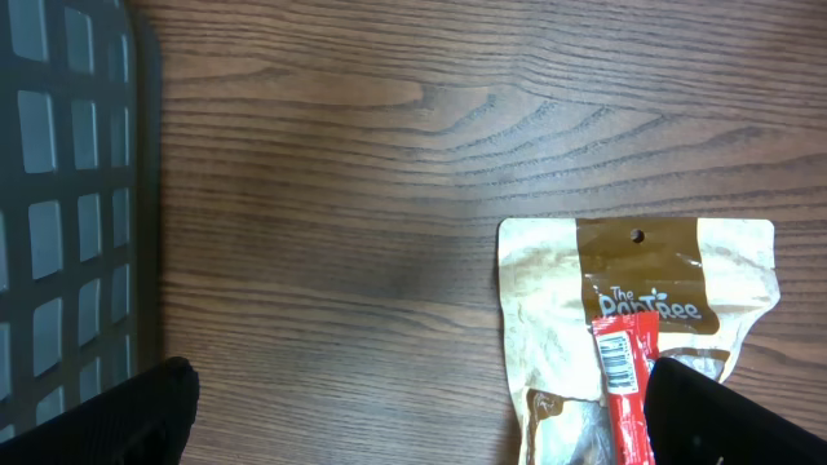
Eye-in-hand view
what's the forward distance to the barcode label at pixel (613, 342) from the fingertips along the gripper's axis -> 102 millimetres
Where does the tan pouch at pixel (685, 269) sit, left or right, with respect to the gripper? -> right
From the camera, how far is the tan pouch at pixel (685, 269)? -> 236 millimetres
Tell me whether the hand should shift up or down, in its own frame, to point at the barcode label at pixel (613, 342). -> down
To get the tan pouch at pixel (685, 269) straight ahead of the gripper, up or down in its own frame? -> down
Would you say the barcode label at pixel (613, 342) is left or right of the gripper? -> right
